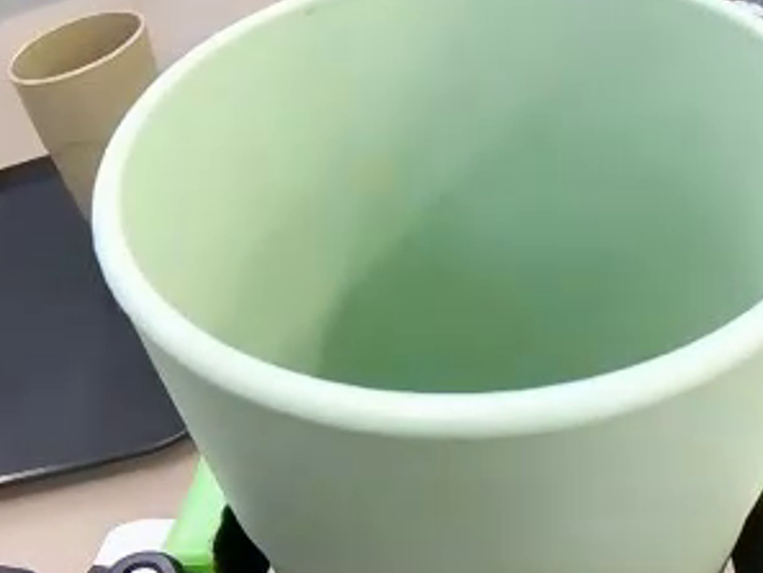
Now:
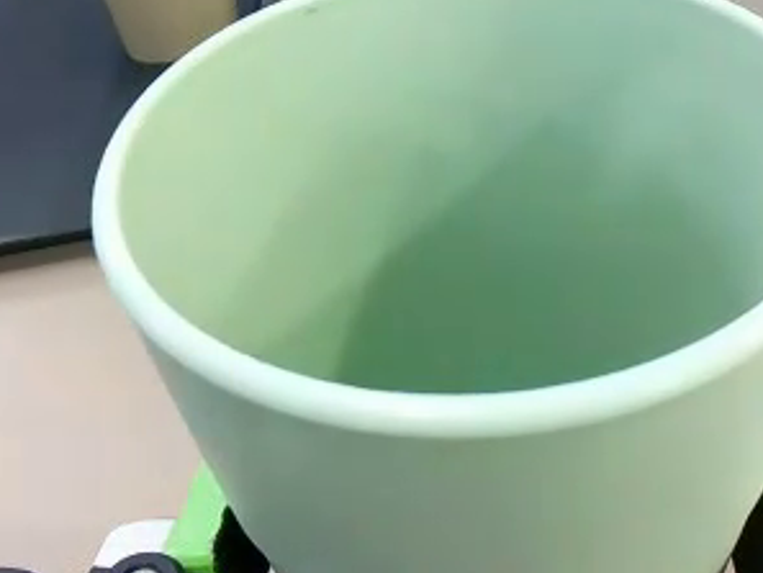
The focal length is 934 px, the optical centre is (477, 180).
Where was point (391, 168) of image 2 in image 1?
moved
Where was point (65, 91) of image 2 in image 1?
[68, 312]
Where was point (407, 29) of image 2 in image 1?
moved
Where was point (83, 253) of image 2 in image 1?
[124, 469]
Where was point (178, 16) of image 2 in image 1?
hidden
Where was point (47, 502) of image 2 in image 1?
out of view
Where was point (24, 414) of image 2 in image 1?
out of view
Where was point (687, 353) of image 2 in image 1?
on the gripper
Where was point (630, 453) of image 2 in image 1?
on the gripper
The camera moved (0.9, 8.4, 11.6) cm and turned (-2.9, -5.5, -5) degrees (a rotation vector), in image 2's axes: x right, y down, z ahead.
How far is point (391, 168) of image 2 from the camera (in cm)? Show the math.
Same point in image 1: it moved, so can't triangulate
Depth by eye ≈ 13.2 cm
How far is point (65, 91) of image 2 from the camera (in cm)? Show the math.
Same point in image 1: (68, 312)
Lens distortion: too large to triangulate
Depth by eye ≈ 46.9 cm
